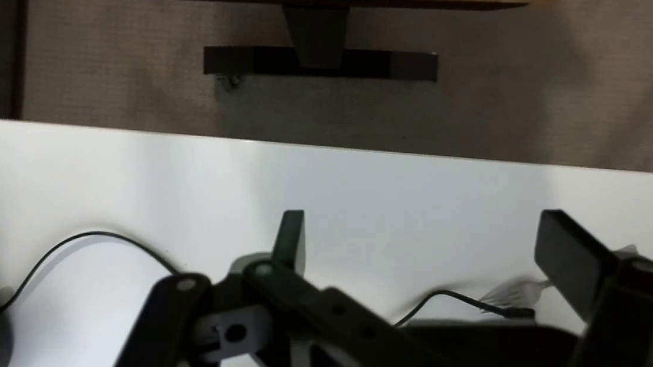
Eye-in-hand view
[request] Would the point at 307,131 be more than 60 cm from the camera in this shot?
[reply] Yes.
[request] So how much further back is the point at 114,24 than the point at 457,310, then? A rough figure will do.
[reply] 76 cm.
[request] What's the depth to the point at 615,206? A rough figure will do.
[reply] It's 51 cm away.
[request] How far away does the point at 133,346 sit from the point where this was shot? A rough figure will do.
[reply] The point at 133,346 sits about 9 cm away.
[request] depth of the point at 570,213
A rough figure will do.
[reply] Somewhere near 51 cm.
[request] How far is the point at 114,24 away from the point at 615,206? A rough figure will do.
[reply] Straight line: 133 cm.
[request] Could you work out the distance between the point at 307,131 and the point at 570,213? A rough figure will do.
[reply] Around 87 cm, point to point.
